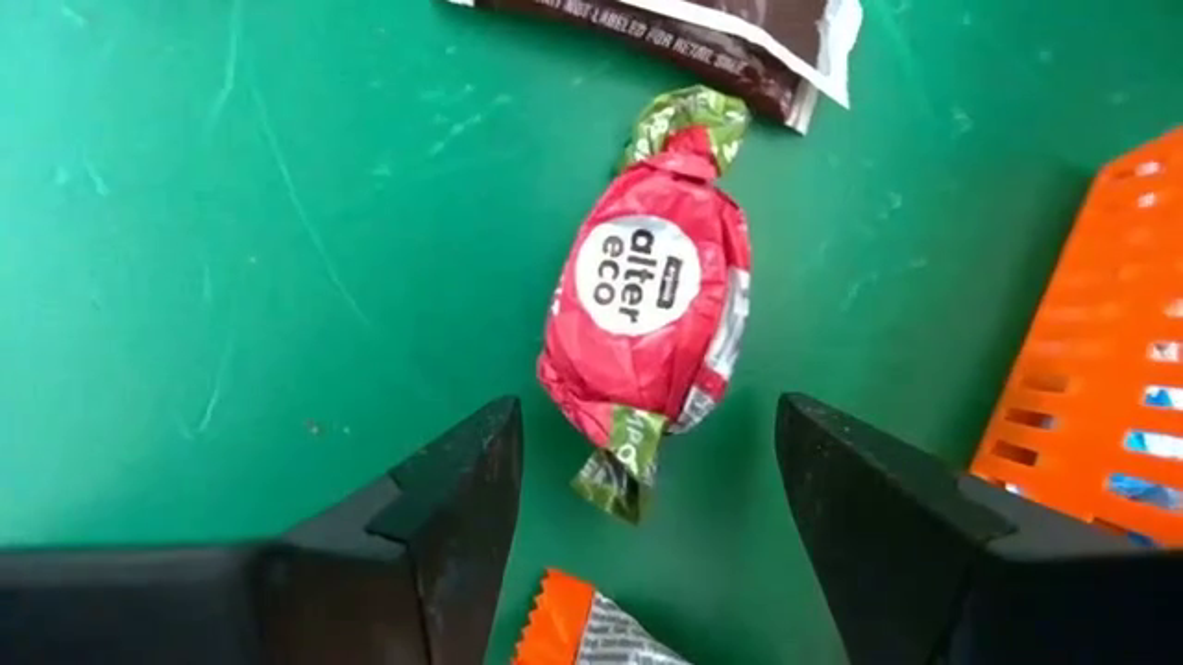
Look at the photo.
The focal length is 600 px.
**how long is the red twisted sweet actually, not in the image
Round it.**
approx. 7 cm

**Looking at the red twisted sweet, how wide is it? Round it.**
approx. 3 cm

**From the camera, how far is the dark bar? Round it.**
approx. 11 cm

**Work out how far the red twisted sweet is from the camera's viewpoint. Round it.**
approx. 10 cm

